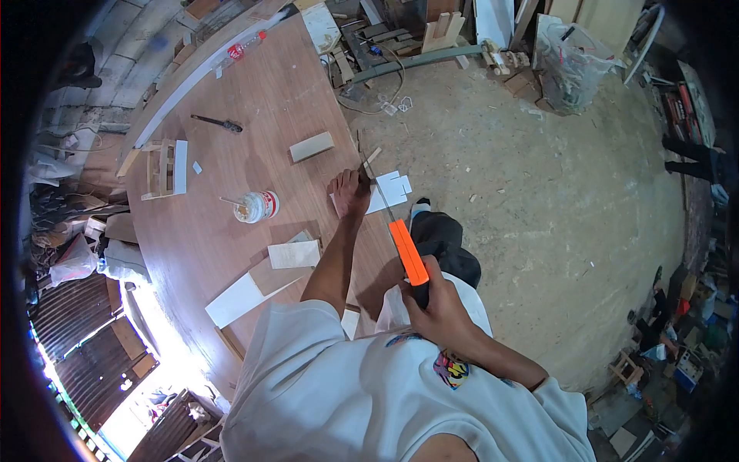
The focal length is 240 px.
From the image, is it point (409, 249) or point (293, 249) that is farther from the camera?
point (293, 249)

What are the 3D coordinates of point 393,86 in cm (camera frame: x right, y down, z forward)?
(6.4, -90.3, 119.8)

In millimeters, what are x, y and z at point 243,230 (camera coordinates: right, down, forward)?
(-441, -26, 659)

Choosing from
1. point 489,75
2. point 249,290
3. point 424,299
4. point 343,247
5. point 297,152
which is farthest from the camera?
point 489,75

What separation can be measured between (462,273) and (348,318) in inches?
14.45

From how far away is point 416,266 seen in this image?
0.282 m

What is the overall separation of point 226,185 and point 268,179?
0.567 feet

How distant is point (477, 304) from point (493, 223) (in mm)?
989

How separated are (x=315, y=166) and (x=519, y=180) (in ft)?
4.144

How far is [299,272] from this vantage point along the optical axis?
2.067 ft

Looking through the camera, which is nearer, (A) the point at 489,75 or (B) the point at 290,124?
(B) the point at 290,124

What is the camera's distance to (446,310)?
26.8 centimetres

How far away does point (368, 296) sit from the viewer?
67.1 centimetres

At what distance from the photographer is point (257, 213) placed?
527 mm

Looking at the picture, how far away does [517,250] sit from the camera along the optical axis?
1.379m

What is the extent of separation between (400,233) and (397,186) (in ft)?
0.921

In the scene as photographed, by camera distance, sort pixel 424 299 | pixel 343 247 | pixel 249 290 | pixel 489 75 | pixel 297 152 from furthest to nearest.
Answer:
pixel 489 75, pixel 249 290, pixel 297 152, pixel 343 247, pixel 424 299

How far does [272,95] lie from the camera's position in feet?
1.843

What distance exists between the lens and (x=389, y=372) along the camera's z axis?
220 millimetres

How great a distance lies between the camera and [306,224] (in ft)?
2.104

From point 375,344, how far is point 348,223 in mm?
306

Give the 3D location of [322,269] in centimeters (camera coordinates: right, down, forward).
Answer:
(-10.5, 5.2, 40.1)
